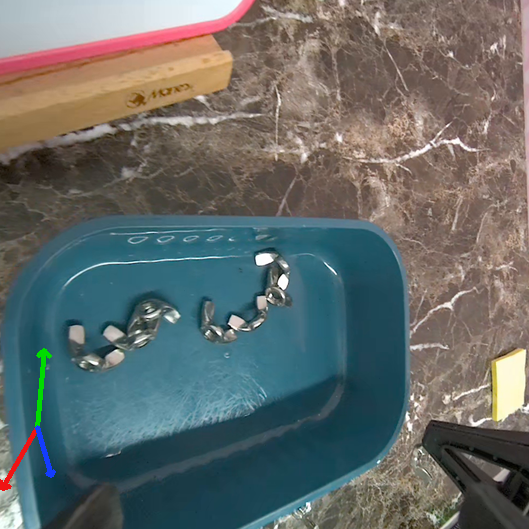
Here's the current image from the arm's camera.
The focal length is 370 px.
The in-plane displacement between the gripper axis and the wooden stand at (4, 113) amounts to 0.111m to the left and 0.083m up.
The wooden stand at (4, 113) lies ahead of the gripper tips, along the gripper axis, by 0.095m.
